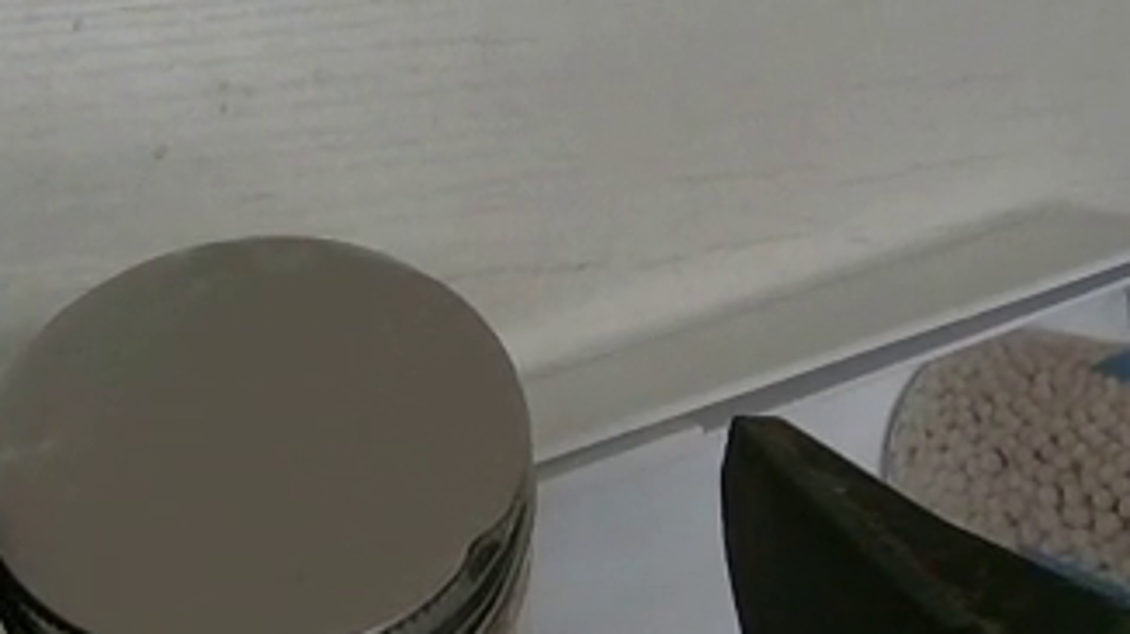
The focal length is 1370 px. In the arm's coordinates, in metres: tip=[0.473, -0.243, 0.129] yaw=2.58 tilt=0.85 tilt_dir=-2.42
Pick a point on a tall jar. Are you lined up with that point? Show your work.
Tall jar: at (261, 452)
Where the gripper would land if lowered straight down: (351, 443)
Error right in the image ≈ -0.012 m
Error up in the image ≈ 0.002 m
Image right, in the arm's axes = (cos(yaw), sin(yaw)) = (cos(2.58), sin(2.58)) = (-0.846, 0.533)
Image up, in the arm's axes = (-sin(yaw), cos(yaw)) = (-0.533, -0.846)
Move = error right × image right + error up × image up = -0.012 × (-0.846, 0.533) + 0.002 × (-0.533, -0.846) = (0.009, -0.008) m
Target = tip + move = (0.473, -0.243) + (0.009, -0.008) = (0.482, -0.251) m
Distance to move = √(0.009² + (-0.008)²) = 0.012 m
Lined up (within 0.02 m)? 0.012 < 0.02, so yes
